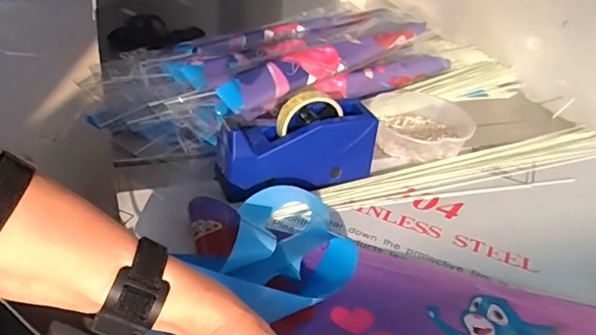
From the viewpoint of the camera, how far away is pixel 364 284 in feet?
1.71

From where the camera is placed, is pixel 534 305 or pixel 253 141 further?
pixel 253 141

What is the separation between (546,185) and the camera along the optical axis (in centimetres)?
72.8

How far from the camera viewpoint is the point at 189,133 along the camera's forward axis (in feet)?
2.26

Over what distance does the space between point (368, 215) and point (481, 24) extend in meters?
0.77

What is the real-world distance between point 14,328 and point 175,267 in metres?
0.25

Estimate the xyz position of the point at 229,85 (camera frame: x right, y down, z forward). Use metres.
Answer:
(-0.097, -0.114, 0.690)

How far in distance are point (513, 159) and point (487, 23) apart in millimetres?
531

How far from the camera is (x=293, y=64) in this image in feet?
2.43

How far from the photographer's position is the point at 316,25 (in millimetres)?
921

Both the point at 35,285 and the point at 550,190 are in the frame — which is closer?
the point at 35,285

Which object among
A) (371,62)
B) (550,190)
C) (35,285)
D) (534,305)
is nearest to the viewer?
(35,285)

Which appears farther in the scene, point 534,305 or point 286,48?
point 286,48

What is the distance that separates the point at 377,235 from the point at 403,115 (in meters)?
0.30

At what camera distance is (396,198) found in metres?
0.66

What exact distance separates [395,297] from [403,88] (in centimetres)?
48.1

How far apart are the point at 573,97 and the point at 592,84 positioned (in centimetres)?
3.5

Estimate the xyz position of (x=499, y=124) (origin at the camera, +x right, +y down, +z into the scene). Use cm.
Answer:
(34.6, -7.3, 86.8)

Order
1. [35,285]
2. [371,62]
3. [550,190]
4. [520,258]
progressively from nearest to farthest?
[35,285], [520,258], [550,190], [371,62]

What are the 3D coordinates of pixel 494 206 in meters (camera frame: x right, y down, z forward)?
(0.265, 0.054, 0.673)

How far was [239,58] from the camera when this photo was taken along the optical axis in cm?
73.2

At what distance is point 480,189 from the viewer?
2.297ft

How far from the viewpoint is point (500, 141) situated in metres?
0.81
